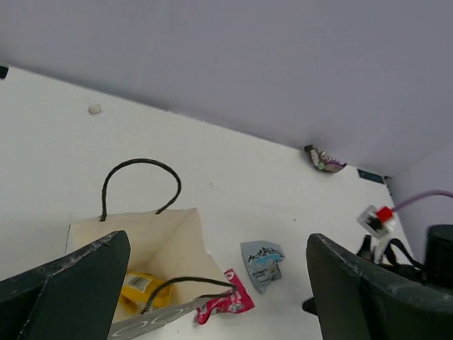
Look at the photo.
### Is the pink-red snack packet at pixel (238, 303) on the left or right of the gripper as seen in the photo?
right

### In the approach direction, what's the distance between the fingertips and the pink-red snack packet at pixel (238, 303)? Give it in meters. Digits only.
0.134

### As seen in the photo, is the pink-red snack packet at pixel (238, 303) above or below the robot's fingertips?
below

